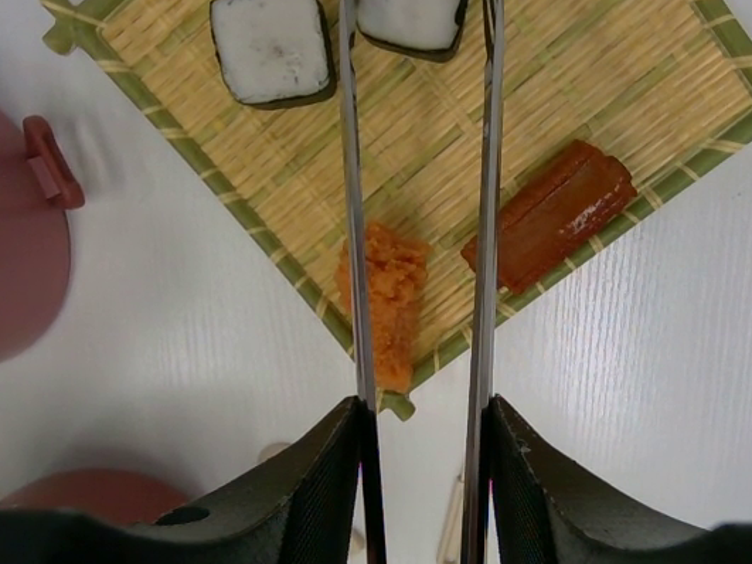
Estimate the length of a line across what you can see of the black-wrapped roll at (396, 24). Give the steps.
Physical size ≈ 4.0 cm
Endpoints: (357, 24), (462, 24)
Apparent size = 462 − 357 = 105 px
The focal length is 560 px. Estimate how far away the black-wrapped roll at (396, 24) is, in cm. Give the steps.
Distance from the camera = focal length × physical size / apparent size = 560 × 4.0 / 105 = 21.3 cm
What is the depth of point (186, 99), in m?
0.236
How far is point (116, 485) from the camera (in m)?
0.275
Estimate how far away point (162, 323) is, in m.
0.277
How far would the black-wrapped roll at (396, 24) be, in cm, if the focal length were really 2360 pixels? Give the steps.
Distance from the camera = focal length × physical size / apparent size = 2360 × 4.0 / 105 = 89.9 cm
